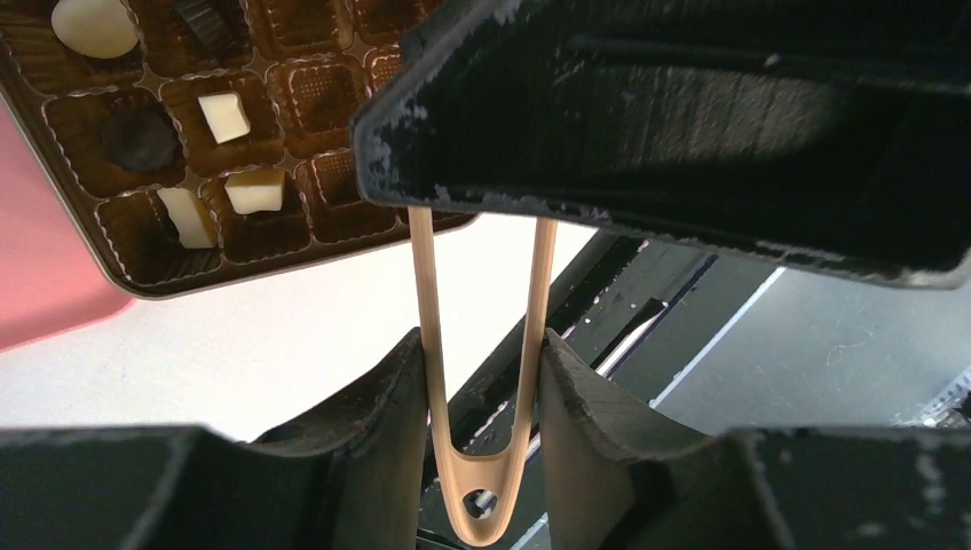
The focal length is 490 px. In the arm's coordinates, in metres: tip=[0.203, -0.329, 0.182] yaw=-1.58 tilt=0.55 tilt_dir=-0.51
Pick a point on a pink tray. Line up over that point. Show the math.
Pink tray: at (58, 295)
Where the gripper would land: (407, 201)
Gap right in the picture ≈ -0.194 m
Gap up in the picture ≈ -0.039 m
Picture right, in the arm's axes = (cos(yaw), sin(yaw)) = (cos(-1.58), sin(-1.58)) = (-0.009, -1.000)
Picture up, in the arm's axes = (-sin(yaw), cos(yaw)) = (1.000, -0.009)
Move = gap right × picture right + gap up × picture up = -0.194 × (-0.009, -1.000) + (-0.039) × (1.000, -0.009) = (-0.037, 0.194) m
Goal = tip + move = (0.203, -0.329) + (-0.037, 0.194) = (0.166, -0.135) m
Length of the move = √((-0.037)² + 0.194²) = 0.197 m
Already lined up (within 0.02 m)? 0.197 ≥ 0.02, so no
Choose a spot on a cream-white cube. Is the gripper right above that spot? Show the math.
Cream-white cube: at (227, 120)
Where the gripper would land: (407, 201)
Gap right in the picture ≈ -0.084 m
Gap up in the picture ≈ 0.052 m
Picture right, in the arm's axes = (cos(yaw), sin(yaw)) = (cos(-1.58), sin(-1.58)) = (-0.009, -1.000)
Picture up, in the arm's axes = (-sin(yaw), cos(yaw)) = (1.000, -0.009)
Move = gap right × picture right + gap up × picture up = -0.084 × (-0.009, -1.000) + 0.052 × (1.000, -0.009) = (0.053, 0.084) m
Goal = tip + move = (0.203, -0.329) + (0.053, 0.084) = (0.256, -0.245) m
Length of the move = √(0.053² + 0.084²) = 0.099 m
Lined up (within 0.02 m)? 0.099 ≥ 0.02, so no
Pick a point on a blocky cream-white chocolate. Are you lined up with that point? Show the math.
Blocky cream-white chocolate: at (254, 188)
Where the gripper would land: (407, 201)
Gap right in the picture ≈ -0.079 m
Gap up in the picture ≈ 0.019 m
Picture right, in the arm's axes = (cos(yaw), sin(yaw)) = (cos(-1.58), sin(-1.58)) = (-0.009, -1.000)
Picture up, in the arm's axes = (-sin(yaw), cos(yaw)) = (1.000, -0.009)
Move = gap right × picture right + gap up × picture up = -0.079 × (-0.009, -1.000) + 0.019 × (1.000, -0.009) = (0.020, 0.079) m
Goal = tip + move = (0.203, -0.329) + (0.020, 0.079) = (0.223, -0.250) m
Length of the move = √(0.020² + 0.079²) = 0.081 m
Lined up (within 0.02 m)? 0.081 ≥ 0.02, so no
